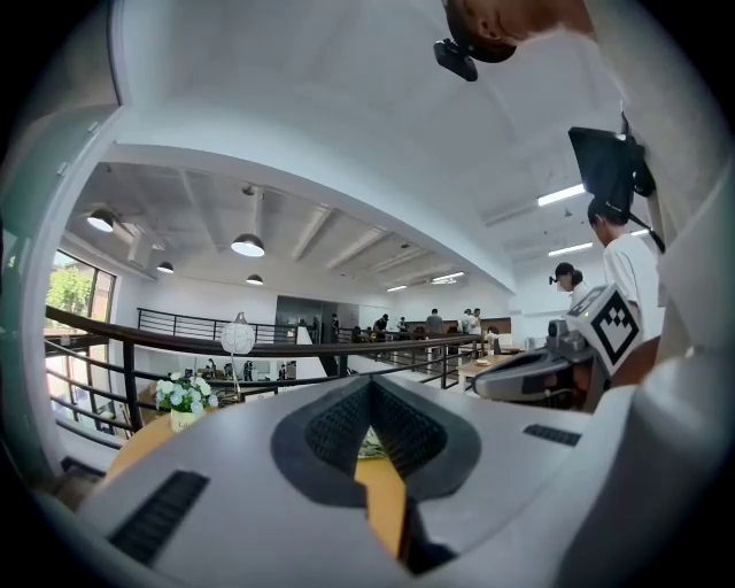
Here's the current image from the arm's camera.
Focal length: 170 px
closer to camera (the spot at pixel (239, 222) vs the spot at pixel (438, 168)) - The spot at pixel (438, 168)
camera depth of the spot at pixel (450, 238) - 2.0 m
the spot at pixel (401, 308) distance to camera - 6.5 m
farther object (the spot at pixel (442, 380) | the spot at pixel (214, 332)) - The spot at pixel (214, 332)
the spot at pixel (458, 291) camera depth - 5.4 m
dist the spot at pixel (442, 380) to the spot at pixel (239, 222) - 5.1 m
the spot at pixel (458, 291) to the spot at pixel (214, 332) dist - 7.9 m
